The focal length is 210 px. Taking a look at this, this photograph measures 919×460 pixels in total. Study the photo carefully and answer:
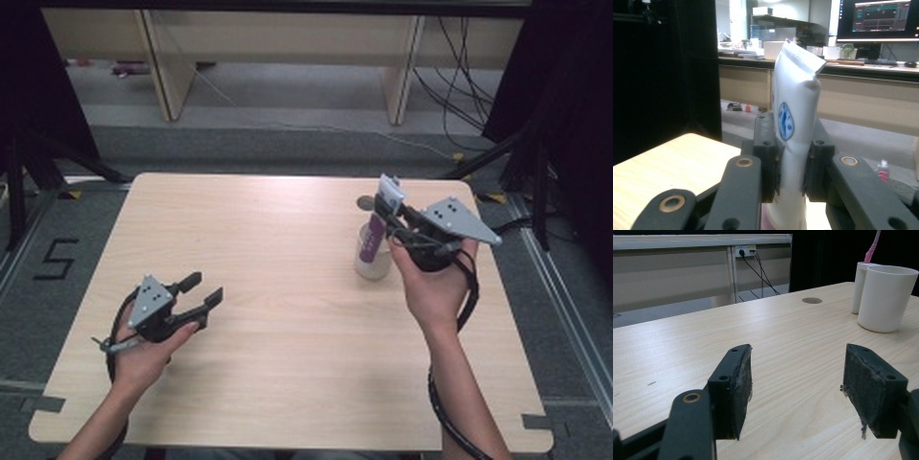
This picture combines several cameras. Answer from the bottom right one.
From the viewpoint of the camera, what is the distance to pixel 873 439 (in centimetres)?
16.8

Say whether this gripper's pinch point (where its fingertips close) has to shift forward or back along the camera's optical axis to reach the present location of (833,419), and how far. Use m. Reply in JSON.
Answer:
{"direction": "forward", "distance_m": 0.076}

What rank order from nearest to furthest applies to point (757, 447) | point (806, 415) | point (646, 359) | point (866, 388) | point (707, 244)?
point (866, 388), point (757, 447), point (806, 415), point (646, 359), point (707, 244)

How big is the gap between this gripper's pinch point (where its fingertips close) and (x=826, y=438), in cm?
9.9

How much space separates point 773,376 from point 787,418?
0.064m

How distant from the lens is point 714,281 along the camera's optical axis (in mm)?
1593

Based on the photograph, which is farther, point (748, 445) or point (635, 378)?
point (635, 378)

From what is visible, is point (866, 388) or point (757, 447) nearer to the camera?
point (866, 388)

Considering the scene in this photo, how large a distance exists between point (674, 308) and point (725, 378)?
8.175 feet

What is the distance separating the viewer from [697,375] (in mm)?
254

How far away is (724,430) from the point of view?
0.075 m

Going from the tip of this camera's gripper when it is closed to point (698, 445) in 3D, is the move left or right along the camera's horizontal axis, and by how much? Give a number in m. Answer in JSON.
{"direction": "left", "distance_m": 0.034}

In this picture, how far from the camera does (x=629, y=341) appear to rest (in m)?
0.333

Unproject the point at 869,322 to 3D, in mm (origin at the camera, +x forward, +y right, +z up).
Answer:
(337, 175, 38)

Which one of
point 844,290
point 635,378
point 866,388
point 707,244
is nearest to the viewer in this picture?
point 866,388

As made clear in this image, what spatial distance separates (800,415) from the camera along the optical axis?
195mm

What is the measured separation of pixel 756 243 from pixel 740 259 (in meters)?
0.175

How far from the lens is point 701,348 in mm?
310

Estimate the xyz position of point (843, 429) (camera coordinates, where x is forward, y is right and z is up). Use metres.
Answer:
(0.178, 0.069, -0.075)

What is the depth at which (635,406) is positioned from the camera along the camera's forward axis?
0.703ft

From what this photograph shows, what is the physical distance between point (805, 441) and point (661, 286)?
1507mm

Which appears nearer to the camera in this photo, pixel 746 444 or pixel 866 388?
pixel 866 388

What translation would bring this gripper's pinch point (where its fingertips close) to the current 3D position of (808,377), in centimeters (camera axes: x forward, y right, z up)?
(13.2, 3.2, -3.1)

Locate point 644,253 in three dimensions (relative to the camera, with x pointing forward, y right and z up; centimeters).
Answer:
(129.3, -72.0, 54.7)

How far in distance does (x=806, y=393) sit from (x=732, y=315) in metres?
0.254

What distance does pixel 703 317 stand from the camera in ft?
1.355

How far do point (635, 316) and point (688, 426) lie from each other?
8.131ft
